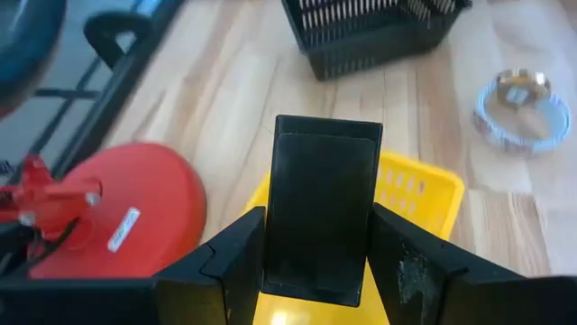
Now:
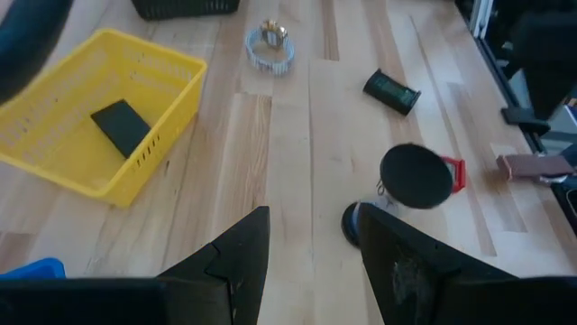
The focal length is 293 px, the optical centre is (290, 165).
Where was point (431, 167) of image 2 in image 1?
out of view
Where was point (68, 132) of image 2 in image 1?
hidden
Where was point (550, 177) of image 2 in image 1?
out of view
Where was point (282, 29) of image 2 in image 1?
[540, 79]
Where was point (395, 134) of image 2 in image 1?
out of view
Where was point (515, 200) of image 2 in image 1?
out of view
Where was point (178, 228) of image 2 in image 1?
out of view
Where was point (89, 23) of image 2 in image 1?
[260, 94]
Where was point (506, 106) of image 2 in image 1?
out of view
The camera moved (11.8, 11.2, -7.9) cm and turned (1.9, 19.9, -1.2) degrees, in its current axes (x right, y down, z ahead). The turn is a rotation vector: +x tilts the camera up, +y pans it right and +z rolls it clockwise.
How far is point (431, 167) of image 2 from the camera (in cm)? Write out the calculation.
In image 1: out of view, so can't triangulate
Estimated depth ≈ 19.0 cm
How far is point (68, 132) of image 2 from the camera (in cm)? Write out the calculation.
In image 1: hidden, so can't triangulate
Estimated depth ≈ 27.0 cm
